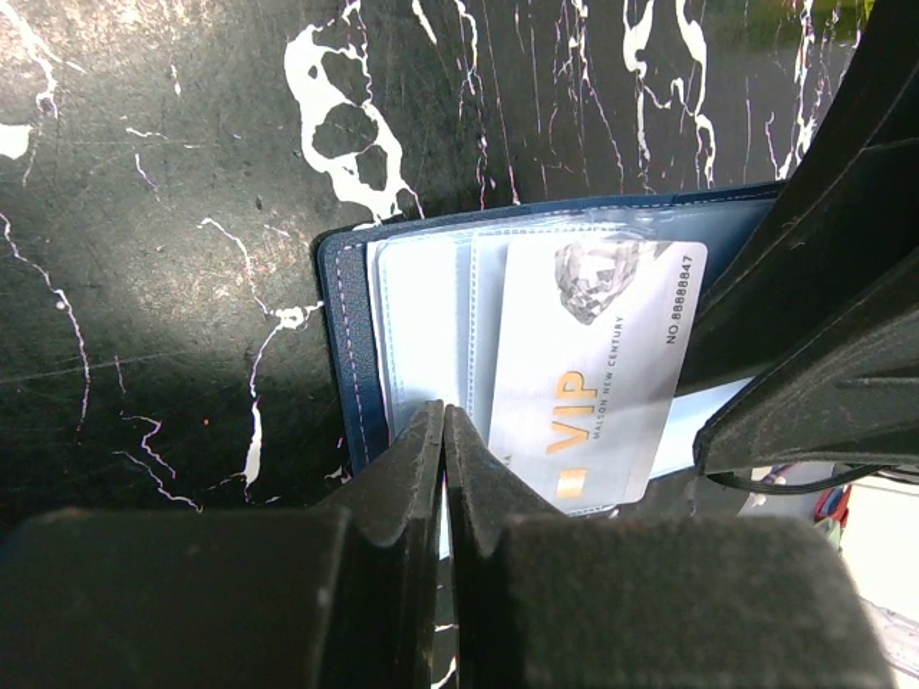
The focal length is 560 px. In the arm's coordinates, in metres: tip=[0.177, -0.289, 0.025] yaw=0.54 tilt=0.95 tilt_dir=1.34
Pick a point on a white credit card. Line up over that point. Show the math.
White credit card: pixel (598, 312)
Where the gripper would land: (410, 405)
Offset right in the picture ≈ 0.032 m
Offset up in the picture ≈ 0.028 m
Picture right, in the arm's axes = (cos(yaw), sin(yaw)) = (cos(0.54), sin(0.54)) = (0.858, 0.514)
Picture up, in the arm's axes = (-sin(yaw), cos(yaw)) = (-0.514, 0.858)
Move = offset right × picture right + offset up × picture up = 0.032 × (0.858, 0.514) + 0.028 × (-0.514, 0.858) = (0.013, 0.040) m
Goal = tip + move = (0.177, -0.289) + (0.013, 0.040) = (0.190, -0.249) m
Distance to move = √(0.013² + 0.040²) = 0.042 m
Lined up before moving (within 0.02 m)? 0.042 ≥ 0.02, so no
